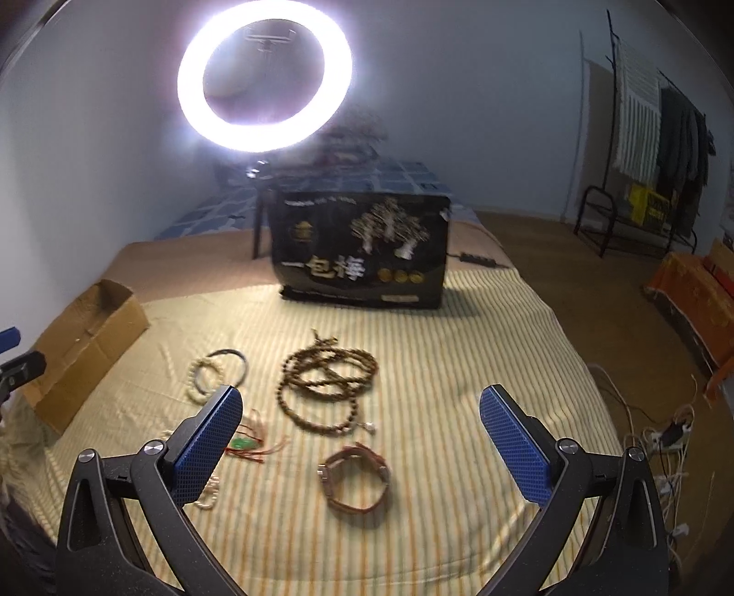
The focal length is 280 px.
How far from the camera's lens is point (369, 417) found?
0.841ft

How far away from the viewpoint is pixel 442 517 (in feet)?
0.57

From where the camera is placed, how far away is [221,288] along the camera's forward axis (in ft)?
1.45

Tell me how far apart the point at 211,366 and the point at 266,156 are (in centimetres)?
32.8

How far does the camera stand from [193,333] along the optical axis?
35.0 centimetres

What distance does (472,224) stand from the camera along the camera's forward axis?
64.3 centimetres

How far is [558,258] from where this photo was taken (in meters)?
1.26

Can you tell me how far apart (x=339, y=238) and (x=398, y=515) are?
31.8cm

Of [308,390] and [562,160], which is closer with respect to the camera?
[308,390]

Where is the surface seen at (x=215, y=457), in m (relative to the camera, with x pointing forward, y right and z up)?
(0.078, -0.051, -0.053)

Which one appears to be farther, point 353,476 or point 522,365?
point 522,365

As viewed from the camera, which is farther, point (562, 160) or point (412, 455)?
point (562, 160)

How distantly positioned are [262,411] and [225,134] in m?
0.39

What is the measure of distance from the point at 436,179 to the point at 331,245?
0.93 metres

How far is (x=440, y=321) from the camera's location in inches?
14.15

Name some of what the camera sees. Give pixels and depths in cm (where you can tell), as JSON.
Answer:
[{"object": "small green pendant", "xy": [247, 443], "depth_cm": 22.9}, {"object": "long brown wooden bead necklace", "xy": [323, 387]}, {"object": "brown leather wristband", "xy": [355, 478], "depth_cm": 20.7}]

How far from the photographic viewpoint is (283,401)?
0.27 m

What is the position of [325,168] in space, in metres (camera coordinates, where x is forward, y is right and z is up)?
(1.106, -0.154, 0.585)
